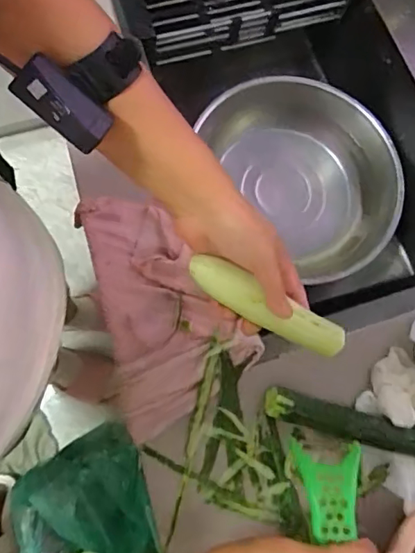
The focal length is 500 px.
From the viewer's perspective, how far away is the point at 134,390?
1.790ft

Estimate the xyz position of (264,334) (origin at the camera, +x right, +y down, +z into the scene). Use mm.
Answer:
(63, 57, 596)

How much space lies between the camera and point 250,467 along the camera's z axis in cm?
56.4

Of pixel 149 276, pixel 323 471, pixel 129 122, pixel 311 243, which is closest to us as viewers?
pixel 129 122

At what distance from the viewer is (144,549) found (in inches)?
23.70

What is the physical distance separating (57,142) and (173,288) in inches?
39.05

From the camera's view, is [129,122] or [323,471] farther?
[323,471]

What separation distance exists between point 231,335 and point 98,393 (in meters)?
0.758

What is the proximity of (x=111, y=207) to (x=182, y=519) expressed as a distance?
0.336m

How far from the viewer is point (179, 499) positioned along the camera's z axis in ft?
1.817

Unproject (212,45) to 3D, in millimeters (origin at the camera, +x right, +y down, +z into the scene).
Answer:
(7, -362, 719)

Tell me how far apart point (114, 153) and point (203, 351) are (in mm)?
260

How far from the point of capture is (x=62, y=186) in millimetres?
1378

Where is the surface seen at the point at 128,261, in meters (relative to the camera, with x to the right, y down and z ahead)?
(-0.092, -0.023, 0.578)

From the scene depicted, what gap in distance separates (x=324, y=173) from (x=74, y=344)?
80.8 centimetres

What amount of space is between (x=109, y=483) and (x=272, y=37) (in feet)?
2.120

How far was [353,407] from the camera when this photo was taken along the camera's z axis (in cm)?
57.5

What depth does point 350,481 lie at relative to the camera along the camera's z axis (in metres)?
0.465

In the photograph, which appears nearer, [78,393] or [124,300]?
[124,300]

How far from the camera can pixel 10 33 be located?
0.317 meters

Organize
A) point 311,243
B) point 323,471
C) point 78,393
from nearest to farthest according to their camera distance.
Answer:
point 323,471 < point 311,243 < point 78,393

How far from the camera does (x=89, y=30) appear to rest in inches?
13.41
